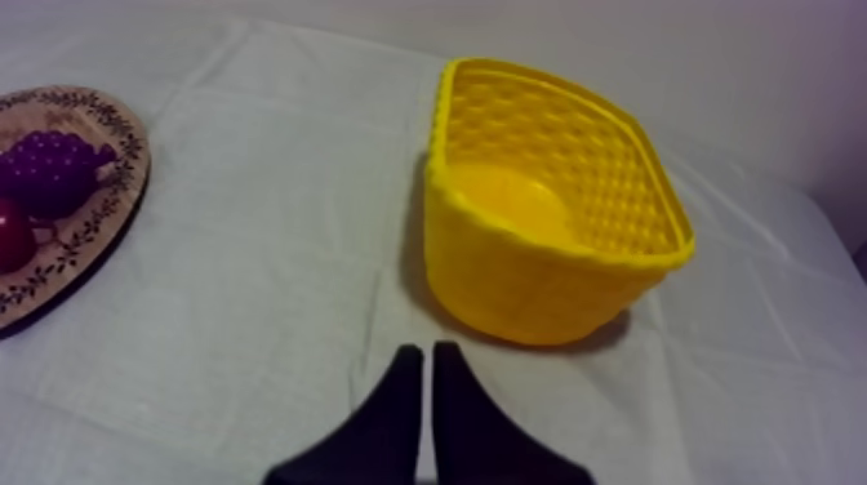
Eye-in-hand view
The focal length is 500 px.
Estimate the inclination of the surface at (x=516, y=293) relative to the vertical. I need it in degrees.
8
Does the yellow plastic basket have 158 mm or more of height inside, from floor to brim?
No.
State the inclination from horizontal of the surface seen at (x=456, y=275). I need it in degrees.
79
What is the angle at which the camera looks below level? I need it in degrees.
44
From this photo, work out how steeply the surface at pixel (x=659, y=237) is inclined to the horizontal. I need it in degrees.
80
